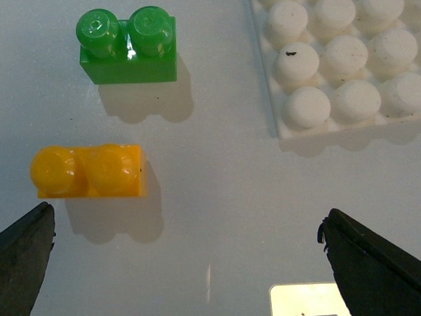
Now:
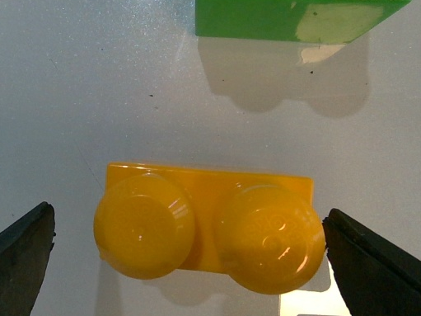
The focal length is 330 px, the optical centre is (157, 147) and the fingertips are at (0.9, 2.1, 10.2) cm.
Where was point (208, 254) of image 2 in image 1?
[90, 187]
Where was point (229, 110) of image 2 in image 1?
[119, 124]
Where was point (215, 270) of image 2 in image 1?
[95, 195]
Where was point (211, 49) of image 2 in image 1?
[105, 91]
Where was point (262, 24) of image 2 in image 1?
[122, 75]
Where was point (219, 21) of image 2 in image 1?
[99, 76]
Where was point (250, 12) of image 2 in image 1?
[111, 69]
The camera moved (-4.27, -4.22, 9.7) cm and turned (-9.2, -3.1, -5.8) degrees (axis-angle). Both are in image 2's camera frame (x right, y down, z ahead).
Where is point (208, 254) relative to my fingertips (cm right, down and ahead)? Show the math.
Same point in image 1: (90, 187)
Lens distortion: small
Corrected for the turn = (90, 187) rotated by (9.2, 3.1, 5.8) degrees = (108, 128)
Disparity in y = 128 - 254 = -126 px
Pixels from centre = 128 - 147 = -19 px
Depth = (focal length × move down - pixels from centre × move ahead) / disparity = (330 × (-4.22) - (-19) × 9.7) / (-126) = (-1392.6 - (-184.3)) / (-126) = -1208.3 / (-126) = 9.6 cm
Right of the camera = (x - centre x) × depth / focal length = (208 - 157) × 9.6 / 330 = 1.5 cm
Down from the camera = (y - centre y) × depth / focal length = (254 - 147) × 9.6 / 330 = 3.1 cm
From the fingertips = (right, down, depth) - fingertips = (1.5, 3.1, 9.6) - (0.9, 2.1, 10.2) = (0.6, 1.0, -0.6) cm
Between the fingers? yes
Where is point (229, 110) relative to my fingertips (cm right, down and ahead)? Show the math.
Same point in image 1: (119, 124)
Lens distortion: small
Corrected for the turn = (119, 124) rotated by (9.2, 3.1, 5.8) degrees = (142, 67)
Disparity in x = 142 - 229 = -87 px
Pixels from centre = 142 - 157 = -15 px
Depth = (focal length × move right - pixels from centre × move ahead) / disparity = (330 × (-4.27) - (-15) × 9.7) / (-87) = (-1409.1 - (-145.5)) / (-87) = -1263.6 / (-87) = 14.5 cm
Right of the camera = (x - centre x) × depth / focal length = (229 - 157) × 14.5 / 330 = 3.2 cm
Down from the camera = (y - centre y) × depth / focal length = (110 - 147) × 14.5 / 330 = -1.6 cm
From the fingertips = (right, down, depth) - fingertips = (3.2, -1.6, 14.5) - (0.9, 2.1, 10.2) = (2.3, -3.7, 4.3) cm
Between the fingers? no
